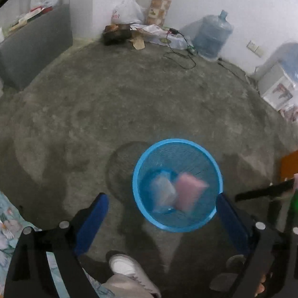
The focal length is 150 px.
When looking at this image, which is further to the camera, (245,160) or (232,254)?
(245,160)

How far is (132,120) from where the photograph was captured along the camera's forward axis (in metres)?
0.650

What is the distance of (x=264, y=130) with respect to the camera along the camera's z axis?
0.808 m

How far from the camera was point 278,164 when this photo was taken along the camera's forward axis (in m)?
0.728

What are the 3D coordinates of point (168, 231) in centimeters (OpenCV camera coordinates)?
(7.2, 32.4, 50.6)

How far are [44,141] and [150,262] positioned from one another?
681 mm

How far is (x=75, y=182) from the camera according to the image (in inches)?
20.28

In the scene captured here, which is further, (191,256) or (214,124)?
(214,124)

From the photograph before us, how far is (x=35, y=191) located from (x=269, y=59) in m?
1.845

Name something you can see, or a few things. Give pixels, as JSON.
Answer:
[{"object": "blue mesh basket", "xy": [217, 187]}, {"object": "dispenser", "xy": [279, 84]}, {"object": "pale blue-white packet", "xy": [161, 191]}, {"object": "grey box", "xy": [31, 44]}, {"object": "pink packet", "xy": [190, 190]}]

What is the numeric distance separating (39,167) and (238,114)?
3.692 feet

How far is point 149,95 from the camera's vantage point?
0.718m

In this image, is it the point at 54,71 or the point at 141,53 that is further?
the point at 141,53

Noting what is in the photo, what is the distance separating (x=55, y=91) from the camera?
25.56 inches

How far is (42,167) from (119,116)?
41.5cm

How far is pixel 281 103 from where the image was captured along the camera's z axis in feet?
2.862

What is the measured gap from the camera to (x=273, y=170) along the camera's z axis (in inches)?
27.60

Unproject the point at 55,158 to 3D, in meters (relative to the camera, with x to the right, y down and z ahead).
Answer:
(-0.397, 0.035, 0.532)
